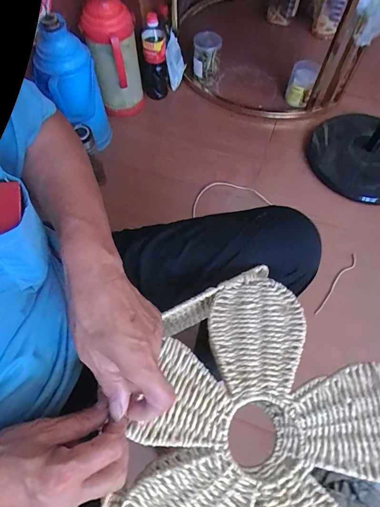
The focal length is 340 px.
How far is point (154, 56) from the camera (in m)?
1.054
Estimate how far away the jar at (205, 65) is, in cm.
117.6
